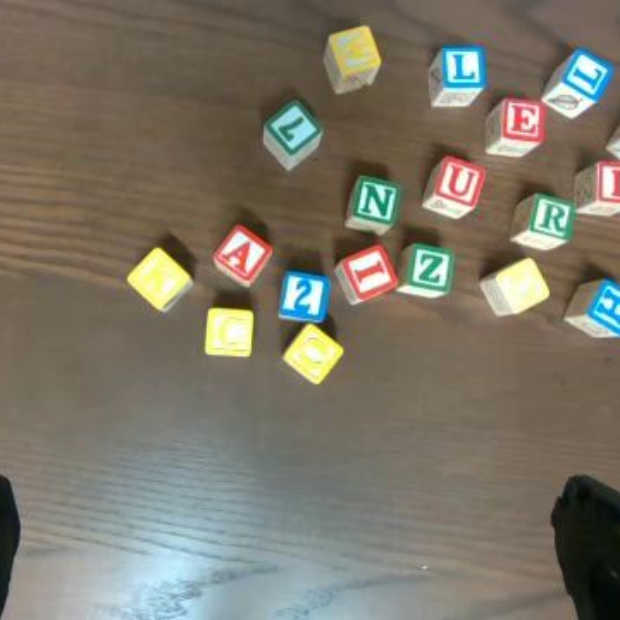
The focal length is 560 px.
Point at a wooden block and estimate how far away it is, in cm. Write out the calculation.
Location: (352, 57)
Edges: (325, 67), (378, 51)
Span in the image = √((378 - 325)² + (67 - 51)²) = 55 px
Actual span ≈ 3.8 cm
Depth = focal length × actual span / span in the image = 560 × 3.8 / 55 = 38.7 cm
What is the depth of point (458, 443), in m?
0.400
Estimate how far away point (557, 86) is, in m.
0.401
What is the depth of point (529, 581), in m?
0.396
